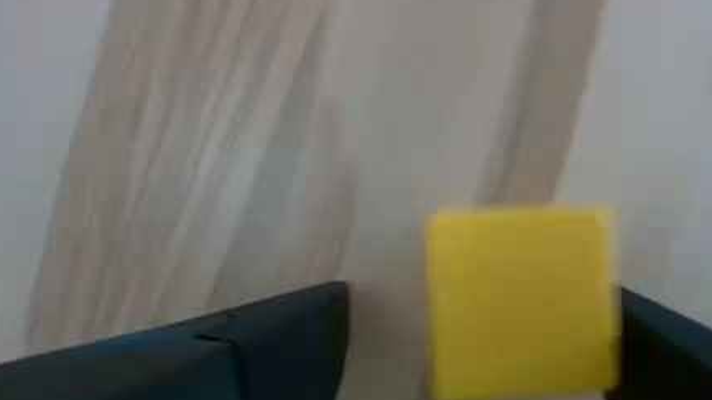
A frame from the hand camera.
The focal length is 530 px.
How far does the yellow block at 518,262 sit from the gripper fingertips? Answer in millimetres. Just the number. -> 25
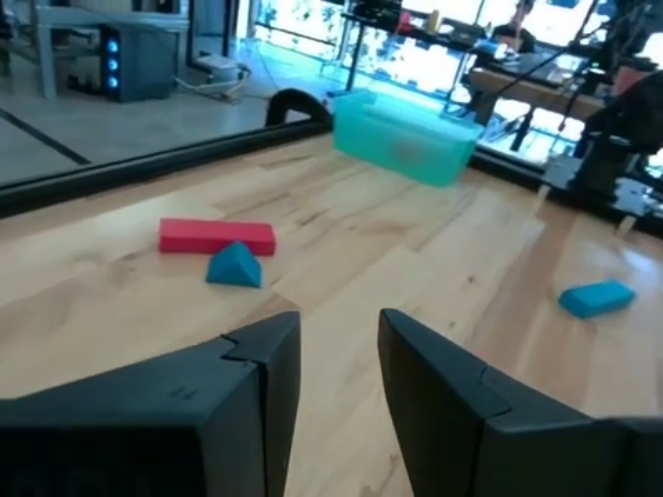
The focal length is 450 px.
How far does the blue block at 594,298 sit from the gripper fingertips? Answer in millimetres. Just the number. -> 366
